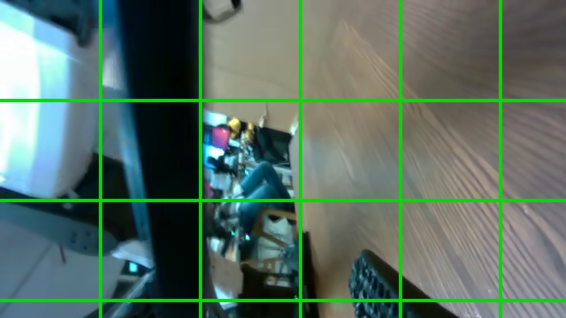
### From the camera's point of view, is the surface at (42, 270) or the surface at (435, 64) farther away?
The surface at (42, 270).

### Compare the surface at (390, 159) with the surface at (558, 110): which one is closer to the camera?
The surface at (558, 110).

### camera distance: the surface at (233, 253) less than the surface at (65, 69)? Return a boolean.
False

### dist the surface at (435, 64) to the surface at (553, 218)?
Around 0.203 metres.

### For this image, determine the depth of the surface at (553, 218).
Around 0.182 metres.

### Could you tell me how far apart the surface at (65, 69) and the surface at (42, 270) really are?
Around 4.804 metres.

